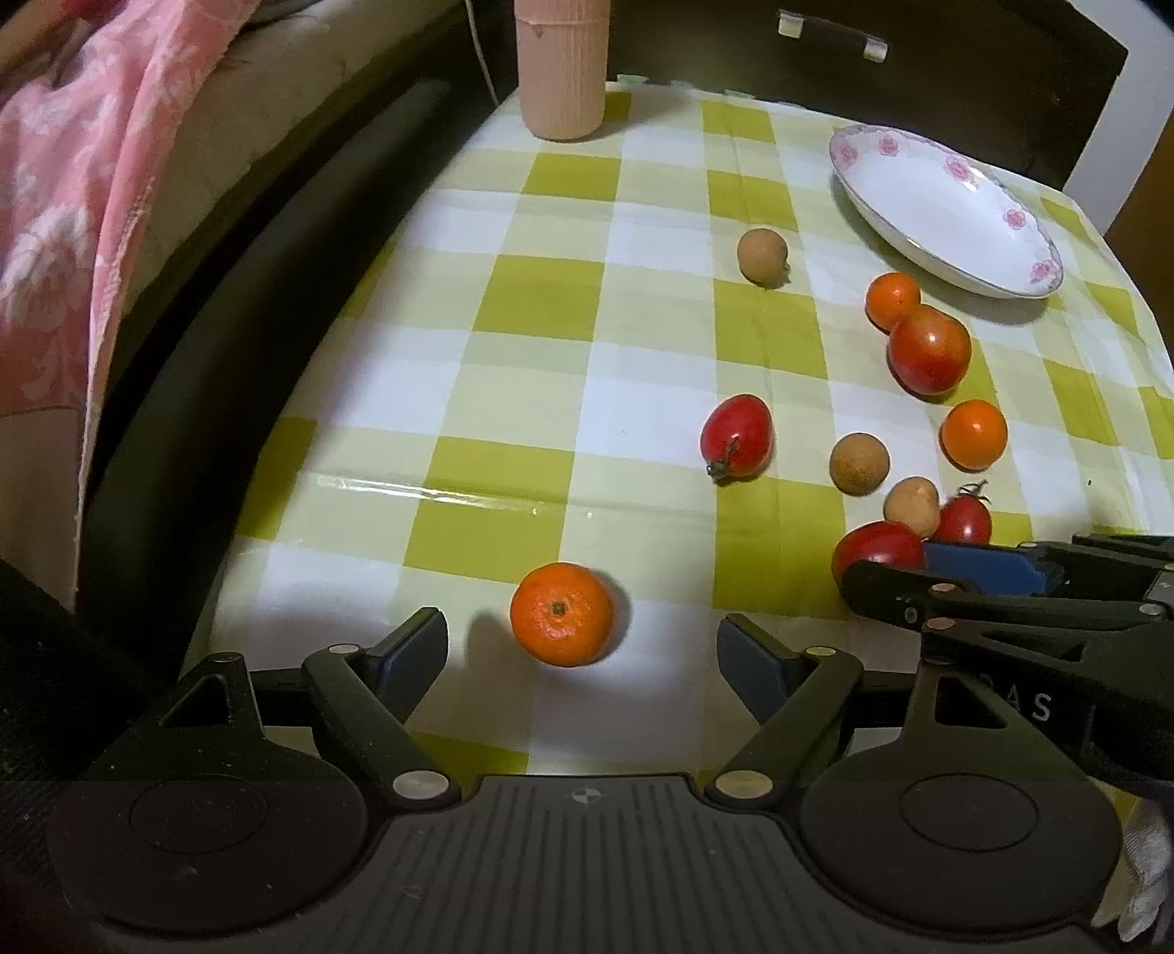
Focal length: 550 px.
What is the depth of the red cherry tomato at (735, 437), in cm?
20.6
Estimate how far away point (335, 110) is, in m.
0.216
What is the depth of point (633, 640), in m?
0.182
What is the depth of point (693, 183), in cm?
29.9
